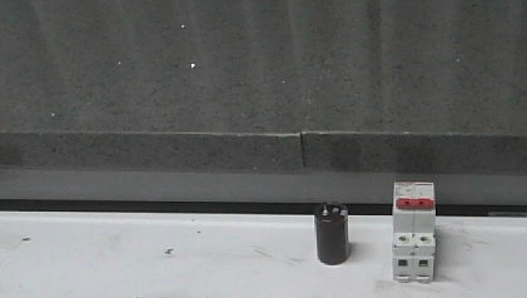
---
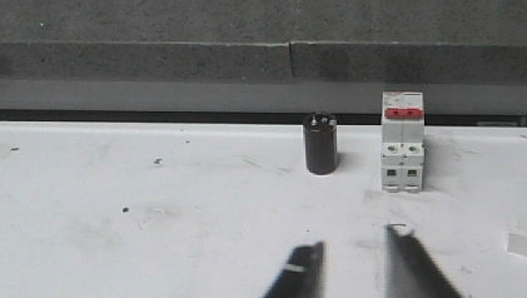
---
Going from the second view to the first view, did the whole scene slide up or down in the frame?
down
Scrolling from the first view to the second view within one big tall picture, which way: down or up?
down
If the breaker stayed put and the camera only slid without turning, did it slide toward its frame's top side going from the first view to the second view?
no
